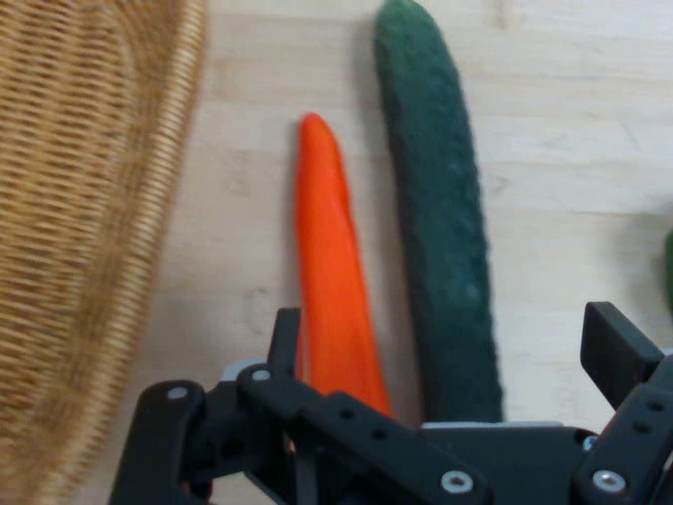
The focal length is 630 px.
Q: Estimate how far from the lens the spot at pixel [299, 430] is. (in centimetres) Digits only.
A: 12
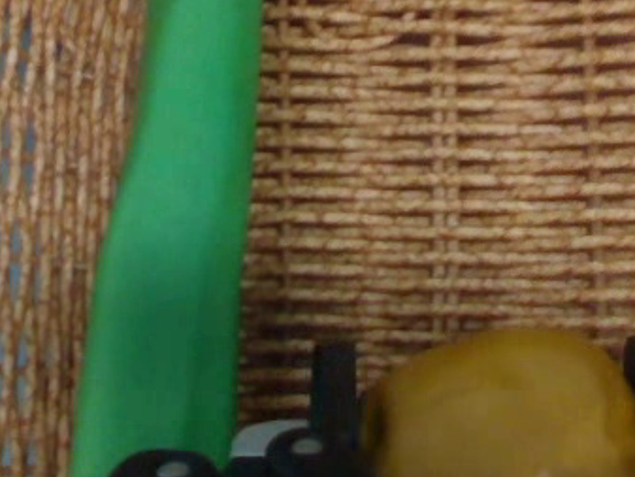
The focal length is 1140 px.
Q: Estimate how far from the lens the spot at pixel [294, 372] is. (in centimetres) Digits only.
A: 22
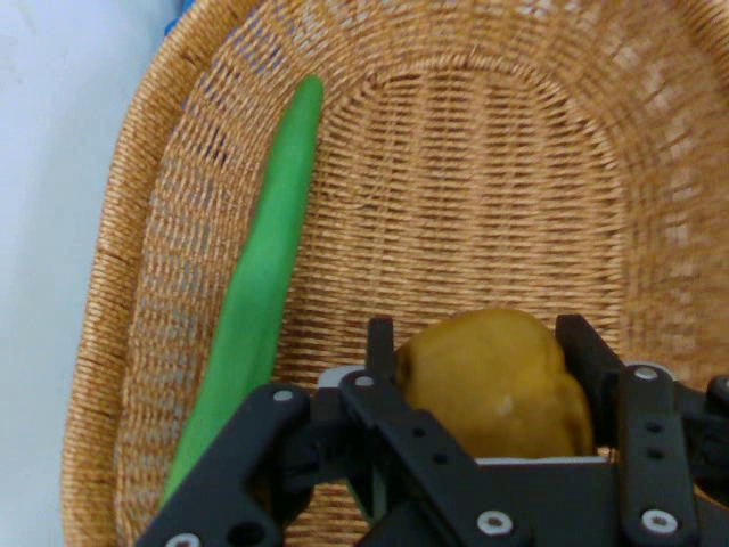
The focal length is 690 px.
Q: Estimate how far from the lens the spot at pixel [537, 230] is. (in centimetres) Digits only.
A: 31
